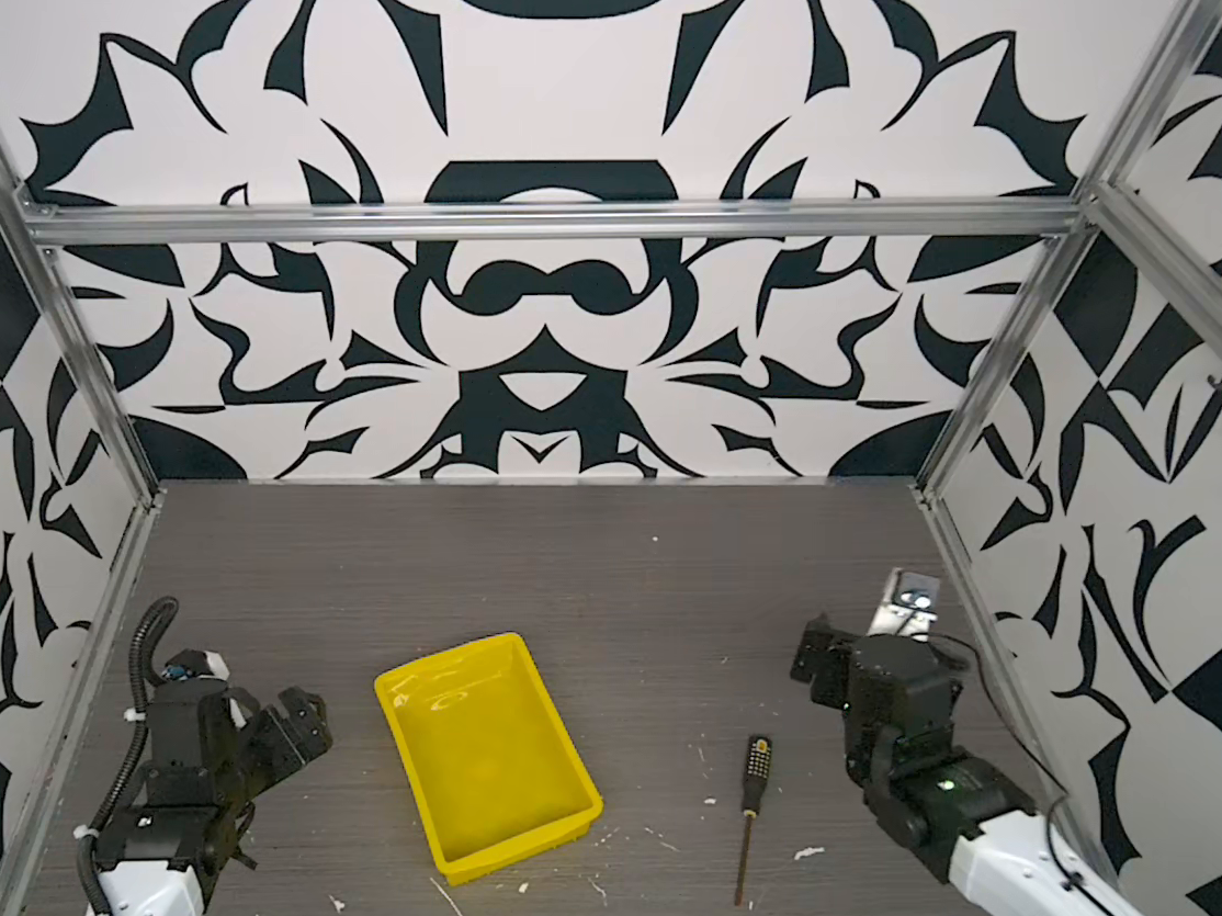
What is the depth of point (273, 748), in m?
0.753
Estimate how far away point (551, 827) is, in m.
0.831
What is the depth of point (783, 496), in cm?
125.5
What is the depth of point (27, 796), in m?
0.980
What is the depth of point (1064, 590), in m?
0.994
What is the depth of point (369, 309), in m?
1.066
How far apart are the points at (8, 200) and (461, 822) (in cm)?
84.9
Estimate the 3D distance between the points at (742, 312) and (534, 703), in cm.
57.0
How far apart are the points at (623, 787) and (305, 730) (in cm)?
37.7
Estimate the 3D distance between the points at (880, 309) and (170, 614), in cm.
92.7
